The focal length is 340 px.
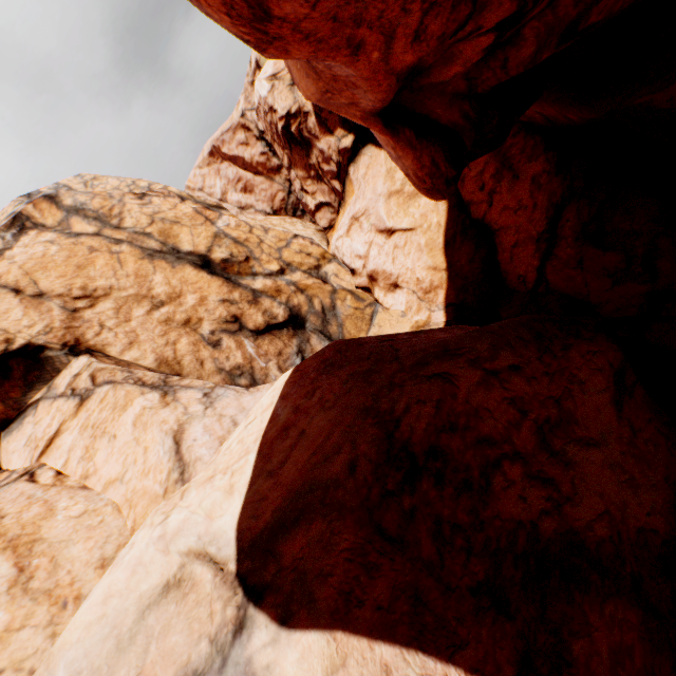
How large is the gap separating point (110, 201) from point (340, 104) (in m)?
15.6

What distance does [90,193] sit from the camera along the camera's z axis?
54.5ft

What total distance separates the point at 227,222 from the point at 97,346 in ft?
32.6

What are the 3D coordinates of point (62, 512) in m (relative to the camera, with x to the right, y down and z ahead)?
(-6.03, 3.83, 7.41)

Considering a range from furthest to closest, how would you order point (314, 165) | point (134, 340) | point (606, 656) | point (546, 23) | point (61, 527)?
point (314, 165)
point (134, 340)
point (61, 527)
point (546, 23)
point (606, 656)

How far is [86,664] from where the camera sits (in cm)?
170

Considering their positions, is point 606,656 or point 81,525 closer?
point 606,656

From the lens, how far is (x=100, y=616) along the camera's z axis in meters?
1.87

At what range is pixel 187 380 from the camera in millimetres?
10438

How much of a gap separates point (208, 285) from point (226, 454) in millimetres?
14809

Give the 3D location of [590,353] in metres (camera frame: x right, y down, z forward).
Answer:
(1.93, 0.12, 2.58)

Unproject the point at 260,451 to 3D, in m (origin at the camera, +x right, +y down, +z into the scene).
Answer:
(-0.54, 0.78, 2.33)

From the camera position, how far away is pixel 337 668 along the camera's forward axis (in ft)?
4.80

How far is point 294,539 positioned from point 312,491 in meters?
0.24

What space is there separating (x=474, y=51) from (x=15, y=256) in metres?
17.3

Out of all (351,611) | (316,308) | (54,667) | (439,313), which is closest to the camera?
(351,611)

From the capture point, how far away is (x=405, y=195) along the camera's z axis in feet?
57.5

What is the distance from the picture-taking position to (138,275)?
14930 mm

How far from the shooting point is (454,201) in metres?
16.7

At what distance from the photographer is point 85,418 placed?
9742mm

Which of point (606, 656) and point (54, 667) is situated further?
point (606, 656)

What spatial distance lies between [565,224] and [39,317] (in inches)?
781

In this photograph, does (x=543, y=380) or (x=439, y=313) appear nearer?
(x=543, y=380)
